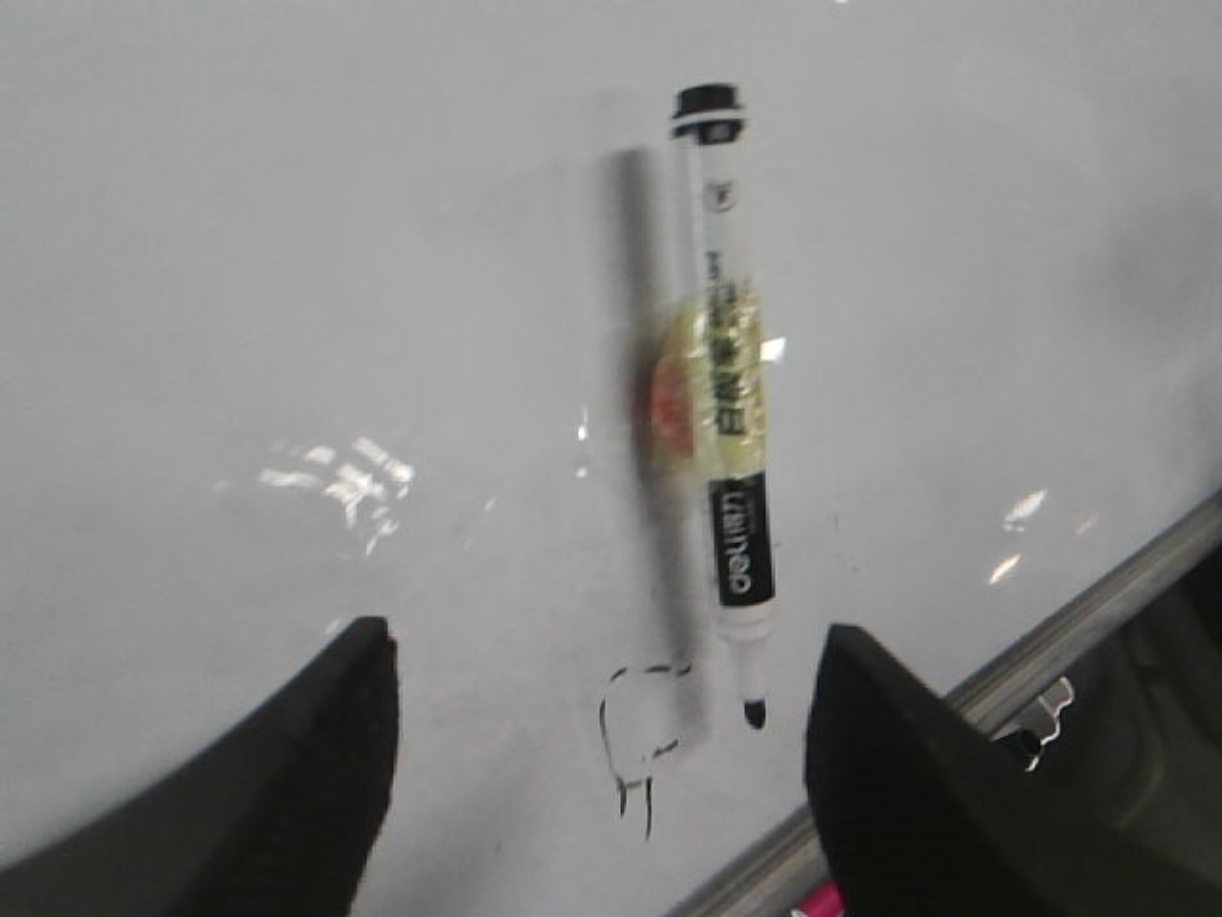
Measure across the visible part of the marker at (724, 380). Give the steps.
Real size ≈ 14.7 cm
Opposite edges: (707, 84), (743, 704)
Apparent size = √((743 − 707)² + (704 − 84)²) = 621 px
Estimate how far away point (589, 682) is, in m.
0.221
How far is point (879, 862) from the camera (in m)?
0.092
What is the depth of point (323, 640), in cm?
18.5
